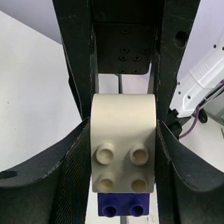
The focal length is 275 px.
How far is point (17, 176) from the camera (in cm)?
7.2
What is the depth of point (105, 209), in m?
0.14
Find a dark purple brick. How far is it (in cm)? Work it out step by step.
Pixel: (125, 205)
Edges: (97, 205), (148, 205)
Span in pixels = 148 − 97 = 51 px
Physical span ≈ 2.7 cm
Distance = focal length × physical span / span in pixels = 275 × 2.7 / 51 = 14.6 cm
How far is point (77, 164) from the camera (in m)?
0.10
